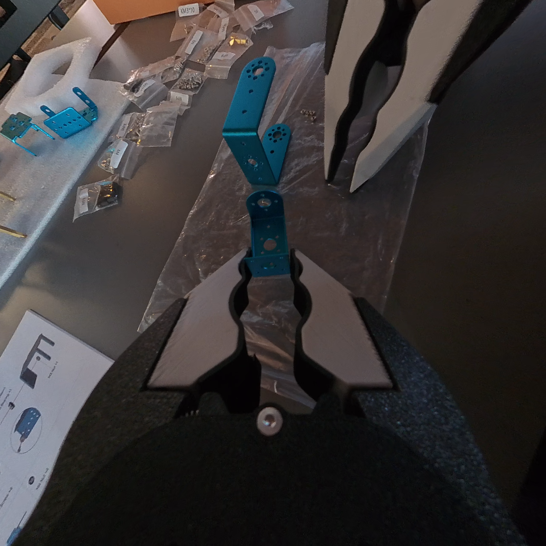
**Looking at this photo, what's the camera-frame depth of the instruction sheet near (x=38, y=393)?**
Roughly 20cm

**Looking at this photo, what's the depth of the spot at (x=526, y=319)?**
Roughly 13cm

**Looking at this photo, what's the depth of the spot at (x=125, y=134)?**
Roughly 27cm

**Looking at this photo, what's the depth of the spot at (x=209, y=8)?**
Roughly 29cm

